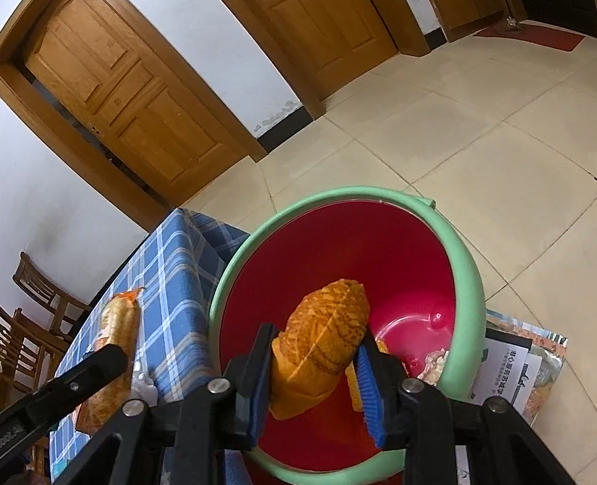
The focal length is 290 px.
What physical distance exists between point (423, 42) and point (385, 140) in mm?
1049

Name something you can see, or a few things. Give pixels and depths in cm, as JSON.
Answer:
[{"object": "packet", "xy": [116, 331], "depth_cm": 14.6}, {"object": "little trash", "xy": [435, 362], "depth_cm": 31.1}]

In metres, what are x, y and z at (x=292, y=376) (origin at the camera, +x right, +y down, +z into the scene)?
(-0.002, 0.045, 0.092)

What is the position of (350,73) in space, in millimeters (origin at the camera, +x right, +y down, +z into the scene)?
(349, -1195, 1787)

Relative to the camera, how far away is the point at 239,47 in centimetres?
133.3

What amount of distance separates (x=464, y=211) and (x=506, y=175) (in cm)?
21.2

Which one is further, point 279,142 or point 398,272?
point 279,142

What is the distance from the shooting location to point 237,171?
6.195 ft

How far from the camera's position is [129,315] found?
0.511ft

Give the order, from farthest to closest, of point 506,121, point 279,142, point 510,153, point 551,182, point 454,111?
1. point 279,142
2. point 454,111
3. point 506,121
4. point 510,153
5. point 551,182

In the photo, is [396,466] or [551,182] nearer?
[396,466]

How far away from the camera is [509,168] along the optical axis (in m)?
0.75

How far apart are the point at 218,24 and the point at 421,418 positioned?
1.75m

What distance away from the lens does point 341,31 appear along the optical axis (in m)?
1.59

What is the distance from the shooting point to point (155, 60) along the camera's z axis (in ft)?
4.55

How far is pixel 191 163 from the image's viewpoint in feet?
6.42

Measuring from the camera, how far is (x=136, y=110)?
1605 millimetres

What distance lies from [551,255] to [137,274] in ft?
2.97
